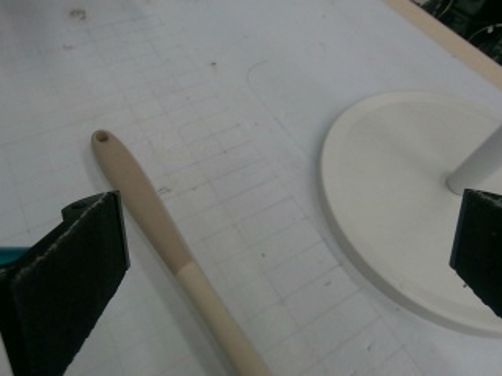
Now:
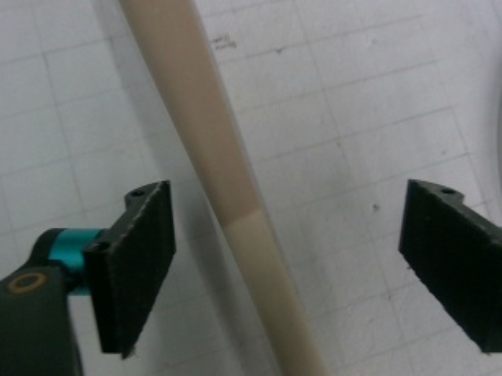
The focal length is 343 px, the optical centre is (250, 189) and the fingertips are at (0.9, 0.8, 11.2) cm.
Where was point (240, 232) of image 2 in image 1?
[185, 275]
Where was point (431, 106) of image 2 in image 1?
[281, 197]
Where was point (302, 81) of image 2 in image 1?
[209, 200]
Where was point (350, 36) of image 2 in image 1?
[230, 174]
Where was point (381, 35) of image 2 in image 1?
[246, 170]
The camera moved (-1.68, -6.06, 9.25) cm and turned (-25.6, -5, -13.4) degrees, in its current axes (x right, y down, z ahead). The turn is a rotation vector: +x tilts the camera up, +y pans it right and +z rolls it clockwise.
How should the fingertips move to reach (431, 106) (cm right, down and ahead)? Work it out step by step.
In image 1: (281, 197)
Lens distortion: small
With the camera's turn undone = (281, 197) rotated by (25.6, 5, 13.4) degrees = (332, 47)
Disparity in x = 332 - 431 = -99 px
Pixels from centre = 332 - 250 = 82 px
Depth = (focal length * move right - pixels from centre * move ahead) / disparity = (343 * (-1.68) - 82 * 9.25) / (-99) = (-576.24 - 758.5) / (-99) = -1334.74 / (-99) = 13.5 cm
Right of the camera = (x - centre x) * depth / focal length = (431 - 250) * 13.5 / 343 = 7.1 cm
Down from the camera = (y - centre y) * depth / focal length = (106 - 189) * 13.5 / 343 = -3.3 cm
From the fingertips = (right, down, depth) - fingertips = (7.1, -3.3, 13.5) - (0.9, 0.8, 11.2) = (6.2, -4.1, 2.3) cm
Would the fingertips close on that exact spot? no
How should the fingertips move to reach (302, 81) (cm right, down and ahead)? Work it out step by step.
In image 1: (209, 200)
Lens distortion: small
With the camera's turn undone = (209, 200) rotated by (25.6, 5, 13.4) degrees = (255, 32)
Disparity in y = 32 - 81 = -49 px
Pixels from centre = 32 - 189 = -157 px
Depth = (focal length * move down - pixels from centre * move ahead) / disparity = (343 * (-6.06) - (-157) * 9.25) / (-49) = (-2078.58 - (-1452.25)) / (-49) = -626.33 / (-49) = 12.8 cm
Right of the camera = (x - centre x) * depth / focal length = (302 - 250) * 12.8 / 343 = 1.9 cm
Down from the camera = (y - centre y) * depth / focal length = (81 - 189) * 12.8 / 343 = -4.0 cm
From the fingertips = (right, down, depth) - fingertips = (1.9, -4.0, 12.8) - (0.9, 0.8, 11.2) = (1.0, -4.8, 1.6) cm
Would the fingertips close on that exact spot? no
